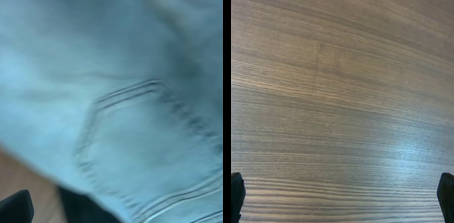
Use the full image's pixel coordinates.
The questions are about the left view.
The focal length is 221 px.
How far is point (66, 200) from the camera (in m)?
0.274
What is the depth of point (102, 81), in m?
0.214
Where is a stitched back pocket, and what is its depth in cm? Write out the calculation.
Pixel: (161, 146)
Edges: (94, 105), (195, 198)
Span in pixels = sqrt((195 - 94)^2 + (198 - 105)^2) = 137 px
Physical span: about 13.2 cm
Depth = focal length * physical span / span in pixels = 221 * 13.2 / 137 = 21.3 cm
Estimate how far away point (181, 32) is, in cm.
20.8
